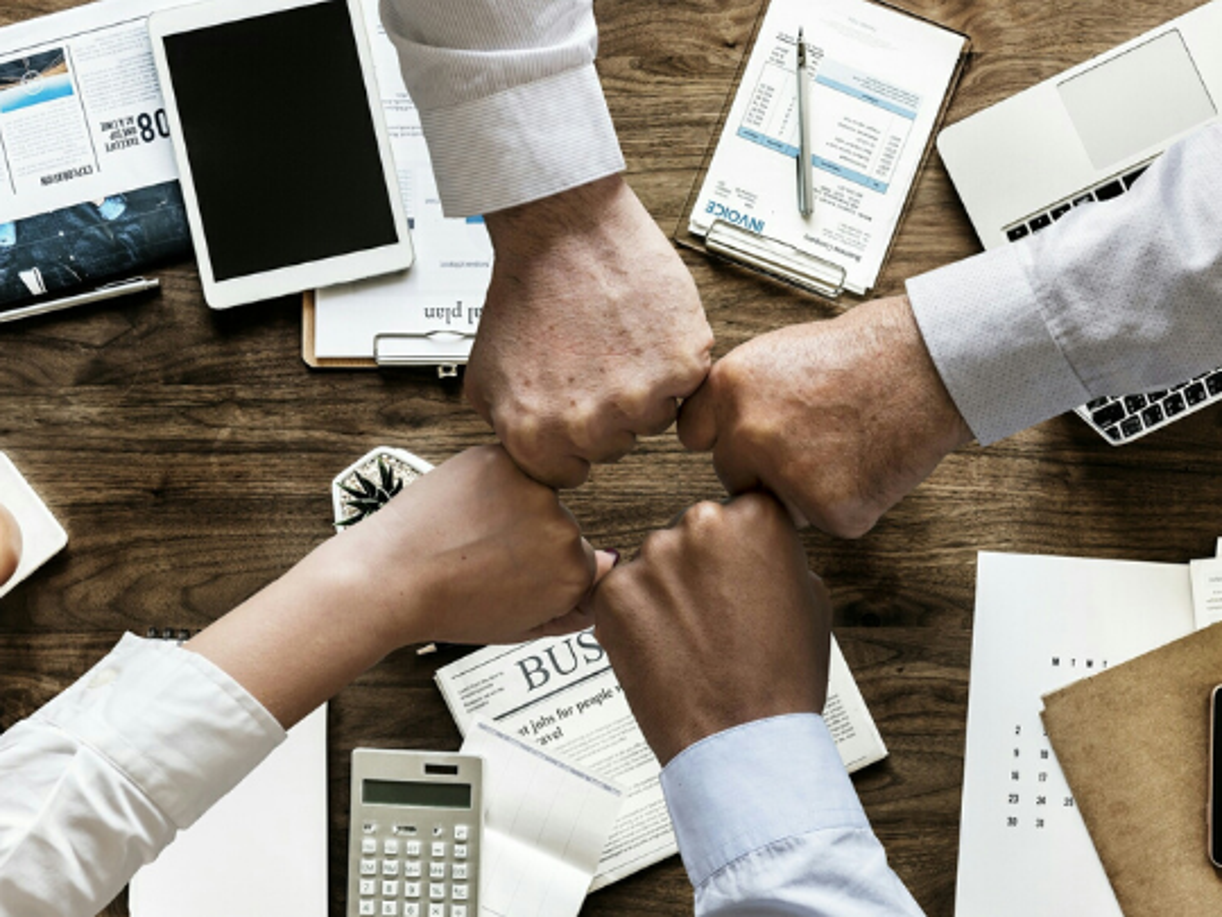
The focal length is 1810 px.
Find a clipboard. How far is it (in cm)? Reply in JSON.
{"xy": [379, 347], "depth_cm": 124.5}
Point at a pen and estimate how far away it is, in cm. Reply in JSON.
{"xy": [804, 139], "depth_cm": 123.8}
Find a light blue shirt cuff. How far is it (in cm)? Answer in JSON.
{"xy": [756, 791], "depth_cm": 103.8}
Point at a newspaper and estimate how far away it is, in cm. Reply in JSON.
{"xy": [609, 732], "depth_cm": 124.7}
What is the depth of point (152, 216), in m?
1.256
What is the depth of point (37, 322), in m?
1.268
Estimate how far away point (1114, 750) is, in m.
1.210
